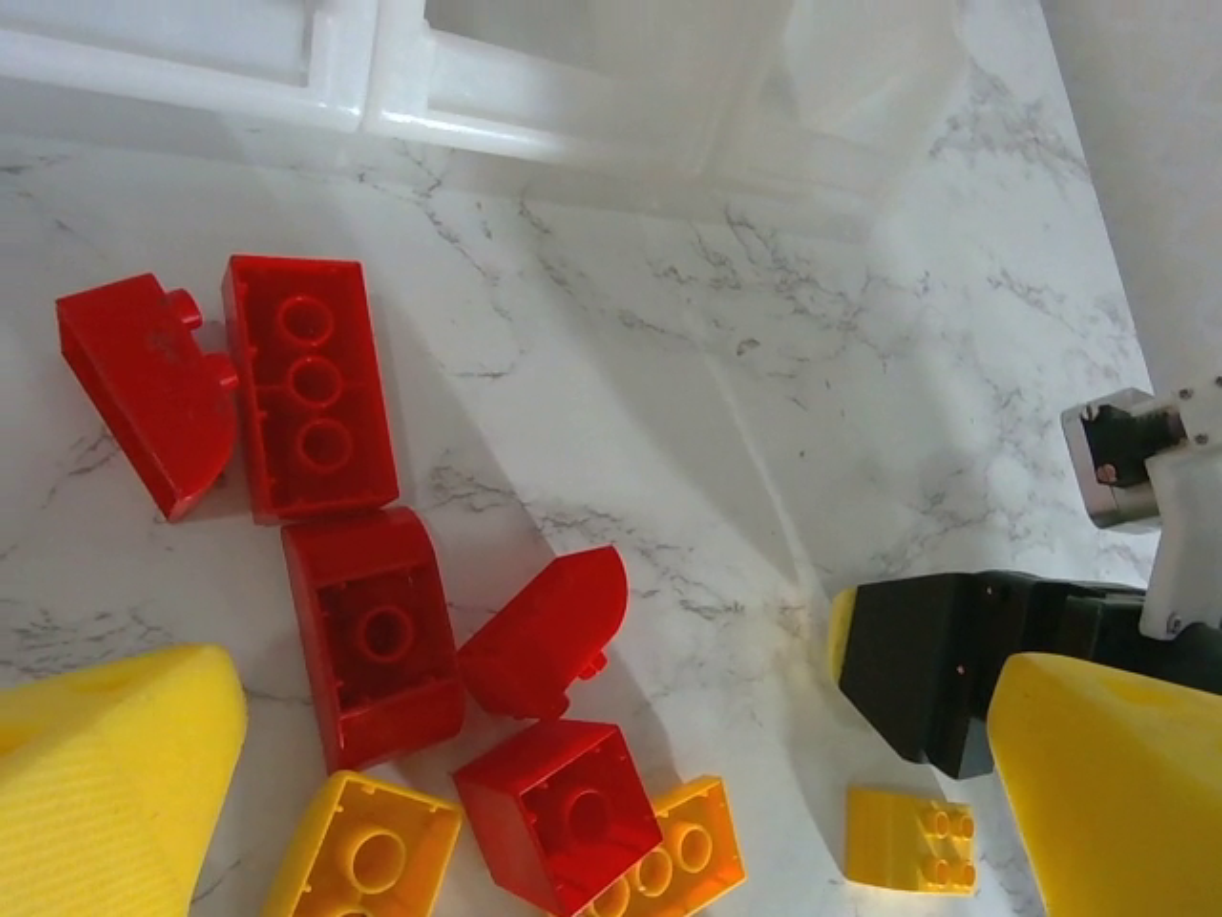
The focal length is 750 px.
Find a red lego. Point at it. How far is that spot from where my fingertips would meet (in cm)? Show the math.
Where the fingertips would meet: pixel (616, 688), depth ≈ 9.5 cm
Red lego: pixel (319, 457), depth ≈ 18.1 cm
Forward = object depth - fingertip depth = 18.1 - 9.5 = 8.6 cm
Right of the fingertips ≈ -7.1 cm
Down from the fingertips ≈ -2.9 cm
Total distance = √(forward² + right² + down²) = √(8.6² + (-7.1)² + (-2.9)²) = 11.5 cm
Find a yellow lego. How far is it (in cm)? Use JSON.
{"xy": [909, 845], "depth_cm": 26.9}
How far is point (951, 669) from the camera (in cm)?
22.3
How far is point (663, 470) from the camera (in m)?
0.266
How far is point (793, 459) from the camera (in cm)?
30.6
